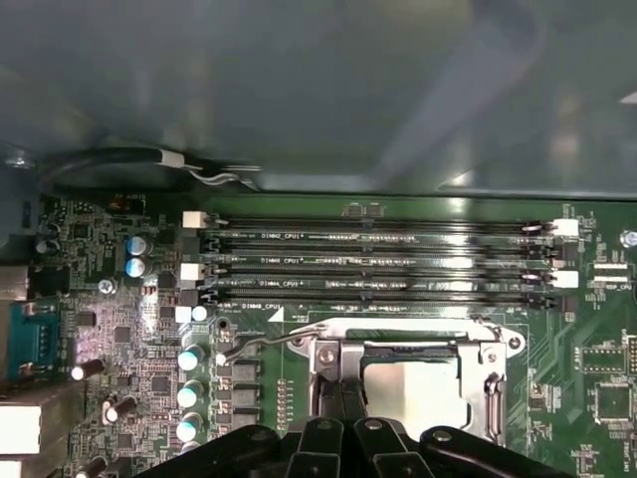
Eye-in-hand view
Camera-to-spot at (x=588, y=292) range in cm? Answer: 17.5 cm
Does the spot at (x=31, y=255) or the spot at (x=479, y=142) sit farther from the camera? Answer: The spot at (x=31, y=255)
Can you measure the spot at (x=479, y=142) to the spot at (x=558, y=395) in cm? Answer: 13.4 cm
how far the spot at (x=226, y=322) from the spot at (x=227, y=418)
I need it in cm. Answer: 4.1 cm
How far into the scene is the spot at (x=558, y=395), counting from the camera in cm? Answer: 17.3 cm
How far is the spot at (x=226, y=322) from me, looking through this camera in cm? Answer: 17.0 cm
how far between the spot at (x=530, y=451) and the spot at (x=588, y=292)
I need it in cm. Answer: 7.5 cm
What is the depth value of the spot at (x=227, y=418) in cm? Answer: 16.8 cm
